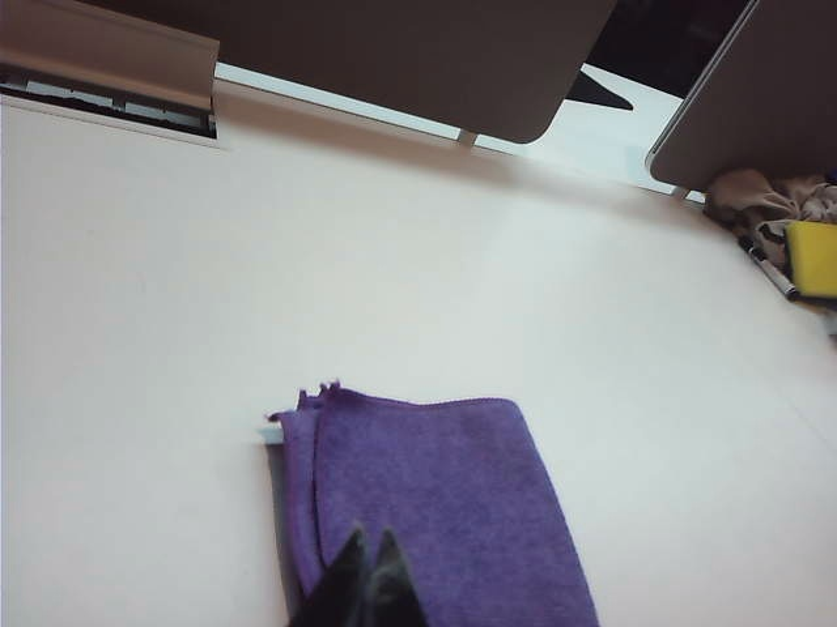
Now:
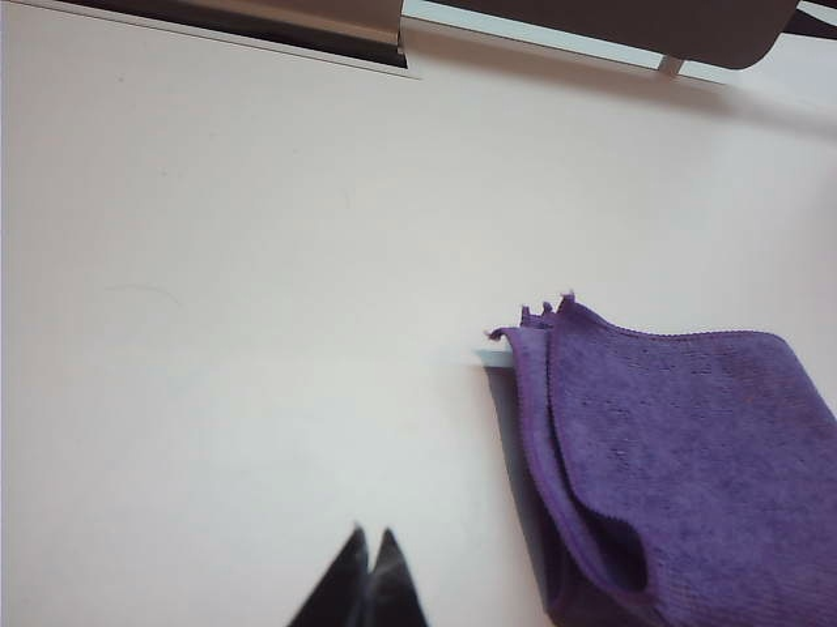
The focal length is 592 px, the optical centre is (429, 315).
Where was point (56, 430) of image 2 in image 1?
out of view
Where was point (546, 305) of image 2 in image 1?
[322, 386]
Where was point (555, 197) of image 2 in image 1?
[349, 273]
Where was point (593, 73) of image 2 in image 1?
[398, 144]
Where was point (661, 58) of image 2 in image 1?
[458, 130]
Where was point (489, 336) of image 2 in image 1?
[268, 419]
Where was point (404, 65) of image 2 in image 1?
[213, 135]
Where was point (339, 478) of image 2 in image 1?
[117, 567]
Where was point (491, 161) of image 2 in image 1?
[292, 237]
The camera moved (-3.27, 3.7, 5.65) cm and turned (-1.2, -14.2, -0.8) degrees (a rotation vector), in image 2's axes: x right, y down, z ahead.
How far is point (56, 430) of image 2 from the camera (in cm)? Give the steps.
Same point in image 1: out of view, so can't triangulate
Depth by eye ≈ 19.8 cm
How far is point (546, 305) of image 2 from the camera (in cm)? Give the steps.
Same point in image 1: (322, 386)
Lens distortion: small
Corrected for the turn = (322, 386) rotated by (1.2, 14.2, 0.8) degrees = (469, 372)
Disparity in x = 469 − 546 = -77 px
Pixels from centre = 469 − 429 = 40 px
Depth = (focal length × move right − pixels from centre × move ahead) ÷ disparity = (592 × (-3.27) − 40 × 5.65) ÷ (-77) = (-1935.84 − 226) ÷ (-77) = -2161.84 ÷ (-77) = 28.1 cm
